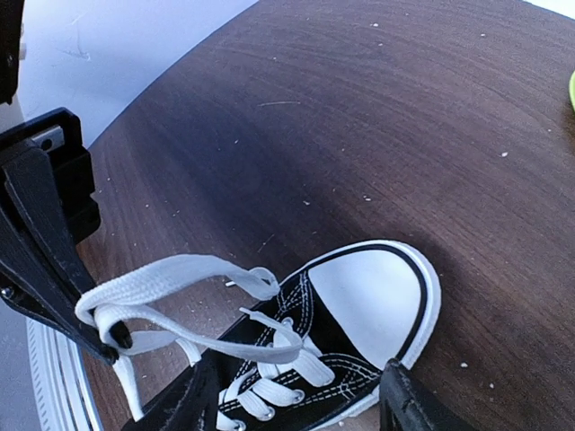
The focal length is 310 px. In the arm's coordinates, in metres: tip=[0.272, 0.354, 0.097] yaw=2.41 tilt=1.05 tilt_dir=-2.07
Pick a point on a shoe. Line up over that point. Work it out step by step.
Shoe: at (360, 307)
Where the gripper would land: (330, 380)
Error right in the image ~ 0.015 m
Error up in the image ~ 0.034 m
Image right, in the arm's axes = (cos(yaw), sin(yaw)) = (cos(2.41), sin(2.41)) = (-0.744, 0.668)
Image up, in the arm's axes = (-sin(yaw), cos(yaw)) = (-0.668, -0.744)
Move = error right * image right + error up * image up = 0.015 * (-0.744, 0.668) + 0.034 * (-0.668, -0.744) = (-0.034, -0.015) m
New position = tip + move = (0.272, 0.354) + (-0.034, -0.015) = (0.238, 0.339) m
Distance to move = sqrt((-0.034)**2 + (-0.015)**2) = 0.037 m
Lined up to begin with (within 0.02 m)? 0.037 >= 0.02, so no
